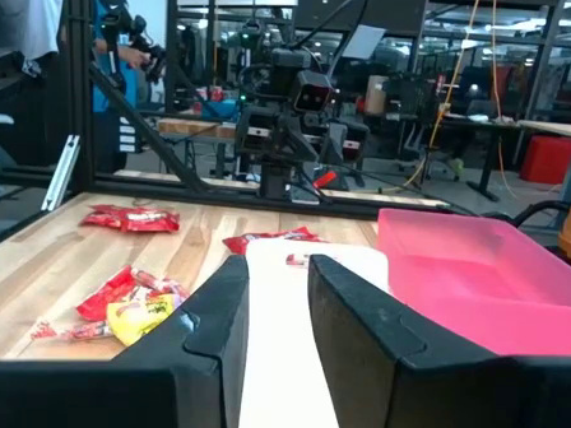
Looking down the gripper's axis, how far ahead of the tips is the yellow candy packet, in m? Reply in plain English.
About 0.221 m.

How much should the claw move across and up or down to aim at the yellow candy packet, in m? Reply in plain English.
0.113 m left and 0.169 m down should do it.

